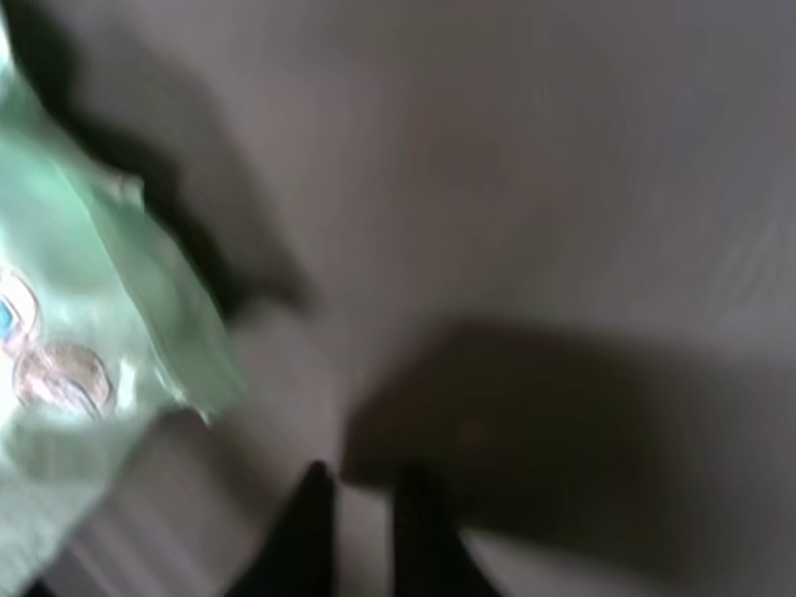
wrist-cam gripper alignment to the pale green packet: 5.0 cm left, 3.2 cm up
